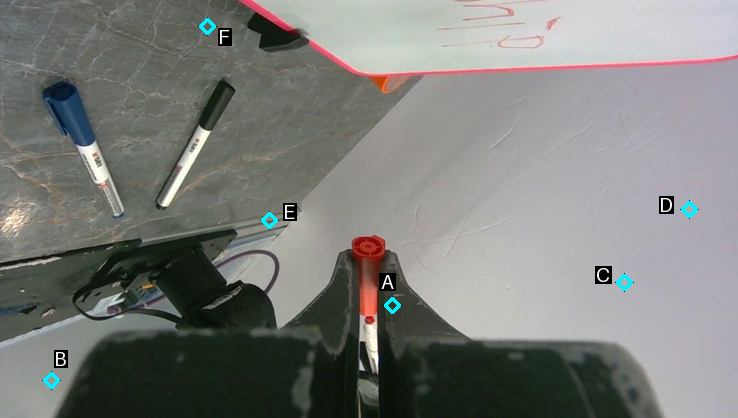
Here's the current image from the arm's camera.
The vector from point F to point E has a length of 17.6 inches.
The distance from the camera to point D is 22.8 inches.
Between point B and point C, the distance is 33.4 inches.
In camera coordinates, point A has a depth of 3.6 inches.
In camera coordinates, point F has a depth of 8.9 inches.
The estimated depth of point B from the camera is 19.4 inches.
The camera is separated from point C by 24.0 inches.
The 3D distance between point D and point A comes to 27.0 inches.
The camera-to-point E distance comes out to 25.5 inches.
